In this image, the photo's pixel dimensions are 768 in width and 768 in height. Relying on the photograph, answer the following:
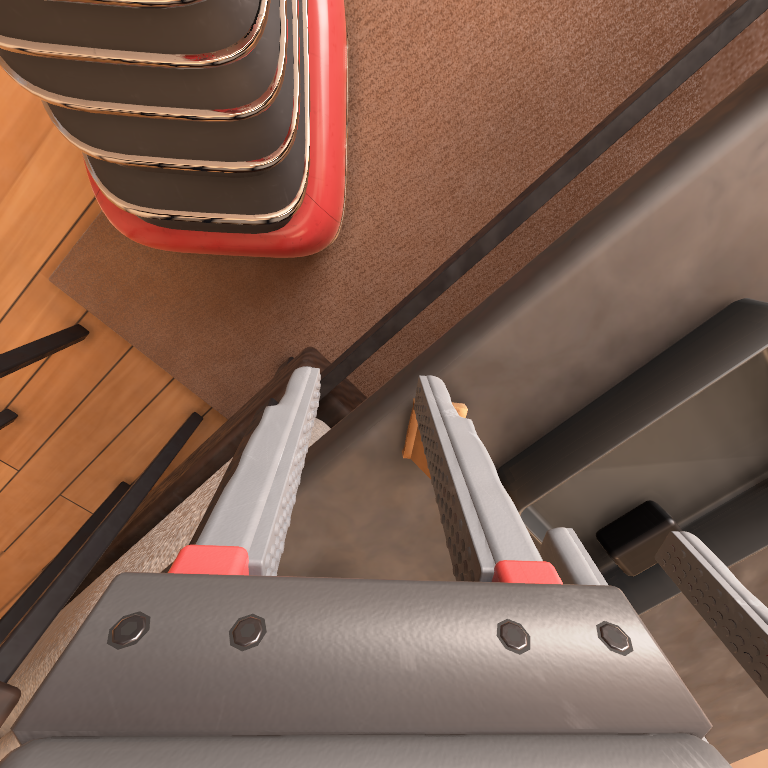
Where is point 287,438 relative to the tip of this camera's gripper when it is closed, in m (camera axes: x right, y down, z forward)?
(-0.022, 0.014, -0.057)

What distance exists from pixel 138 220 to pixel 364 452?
655 mm

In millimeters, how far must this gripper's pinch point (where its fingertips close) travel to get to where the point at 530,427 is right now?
180

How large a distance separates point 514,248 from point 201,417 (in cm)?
99.0

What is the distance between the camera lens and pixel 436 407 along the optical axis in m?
0.139

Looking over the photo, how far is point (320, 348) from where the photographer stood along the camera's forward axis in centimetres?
103.1

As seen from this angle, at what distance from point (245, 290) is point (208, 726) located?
3.314 ft

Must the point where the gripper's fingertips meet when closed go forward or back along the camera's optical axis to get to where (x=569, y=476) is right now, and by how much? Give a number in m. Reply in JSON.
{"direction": "forward", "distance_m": 0.087}

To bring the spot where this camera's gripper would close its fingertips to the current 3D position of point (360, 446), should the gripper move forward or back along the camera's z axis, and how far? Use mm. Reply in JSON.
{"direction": "forward", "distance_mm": 125}

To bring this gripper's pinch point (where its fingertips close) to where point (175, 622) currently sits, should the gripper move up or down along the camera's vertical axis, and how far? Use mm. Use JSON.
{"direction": "down", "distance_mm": 30}

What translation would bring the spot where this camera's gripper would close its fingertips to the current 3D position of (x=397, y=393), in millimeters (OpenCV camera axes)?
(17, 5, 117)

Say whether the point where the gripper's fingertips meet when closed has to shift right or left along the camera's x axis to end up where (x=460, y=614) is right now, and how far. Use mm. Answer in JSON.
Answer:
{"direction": "right", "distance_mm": 18}

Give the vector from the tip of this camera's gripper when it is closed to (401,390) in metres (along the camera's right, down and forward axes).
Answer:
(0.020, 0.003, 0.115)

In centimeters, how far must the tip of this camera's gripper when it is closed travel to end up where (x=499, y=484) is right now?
8.1

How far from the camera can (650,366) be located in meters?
0.271

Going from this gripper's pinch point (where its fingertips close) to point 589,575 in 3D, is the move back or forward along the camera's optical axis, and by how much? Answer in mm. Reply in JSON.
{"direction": "back", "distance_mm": 36}

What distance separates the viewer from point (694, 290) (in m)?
0.258

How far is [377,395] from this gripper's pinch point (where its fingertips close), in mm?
137

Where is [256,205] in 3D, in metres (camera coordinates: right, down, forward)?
(-0.213, -0.298, 0.624)

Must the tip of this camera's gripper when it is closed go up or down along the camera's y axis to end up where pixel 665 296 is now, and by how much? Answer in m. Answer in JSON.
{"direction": "up", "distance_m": 0.062}
